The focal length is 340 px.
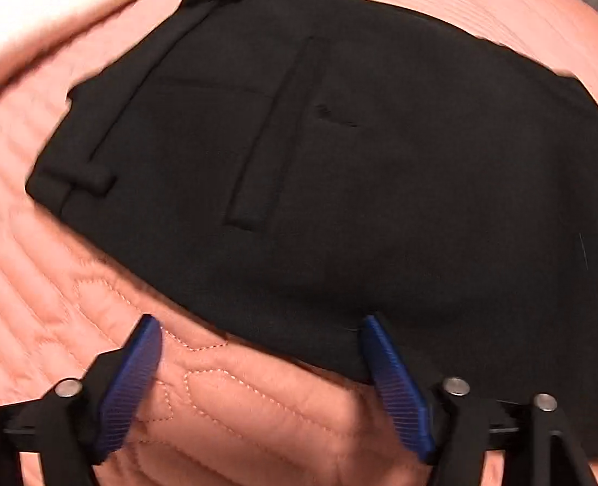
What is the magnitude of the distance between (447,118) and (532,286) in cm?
9.0

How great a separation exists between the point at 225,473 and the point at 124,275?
87 millimetres

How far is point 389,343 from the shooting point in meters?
0.098

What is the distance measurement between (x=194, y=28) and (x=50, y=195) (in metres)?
0.128

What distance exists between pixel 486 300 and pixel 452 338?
0.072 ft

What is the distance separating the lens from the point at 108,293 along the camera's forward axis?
12.1 cm

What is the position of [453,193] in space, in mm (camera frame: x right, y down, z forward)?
(68, -21, 137)

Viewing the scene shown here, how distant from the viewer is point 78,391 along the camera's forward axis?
0.065 meters

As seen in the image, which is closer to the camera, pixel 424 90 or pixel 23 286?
pixel 23 286

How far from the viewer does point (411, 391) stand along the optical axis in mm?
77

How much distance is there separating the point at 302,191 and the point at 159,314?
0.074m

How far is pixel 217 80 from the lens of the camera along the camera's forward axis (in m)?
0.150

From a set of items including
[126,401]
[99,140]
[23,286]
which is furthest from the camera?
[99,140]

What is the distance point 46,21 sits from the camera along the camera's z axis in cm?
16.5

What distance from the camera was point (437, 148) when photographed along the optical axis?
144 millimetres

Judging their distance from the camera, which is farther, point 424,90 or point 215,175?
point 424,90

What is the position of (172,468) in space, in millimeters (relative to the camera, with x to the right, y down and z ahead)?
(-43, 83, 98)

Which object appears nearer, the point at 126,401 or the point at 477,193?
the point at 126,401

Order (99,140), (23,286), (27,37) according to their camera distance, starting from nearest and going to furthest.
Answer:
(23,286) < (99,140) < (27,37)

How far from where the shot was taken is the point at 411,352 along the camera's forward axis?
0.301 ft

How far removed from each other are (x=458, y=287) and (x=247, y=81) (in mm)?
132

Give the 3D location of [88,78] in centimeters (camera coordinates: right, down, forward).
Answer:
(-12.2, -9.8, 15.4)

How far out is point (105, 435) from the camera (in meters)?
0.060
